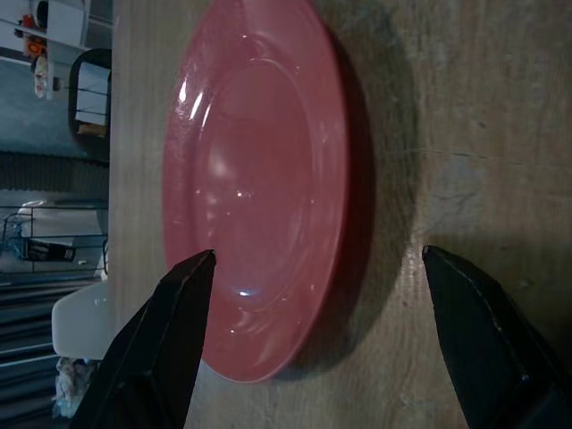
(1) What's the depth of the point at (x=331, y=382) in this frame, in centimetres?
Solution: ~14.4 cm
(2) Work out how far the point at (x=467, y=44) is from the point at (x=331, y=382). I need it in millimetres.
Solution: ~125 mm
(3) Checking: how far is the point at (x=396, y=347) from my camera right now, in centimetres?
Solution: ~11.7 cm
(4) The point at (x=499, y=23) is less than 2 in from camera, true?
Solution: no
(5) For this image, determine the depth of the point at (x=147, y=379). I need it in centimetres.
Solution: ~6.4 cm
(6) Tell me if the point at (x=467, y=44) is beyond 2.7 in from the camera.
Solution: yes
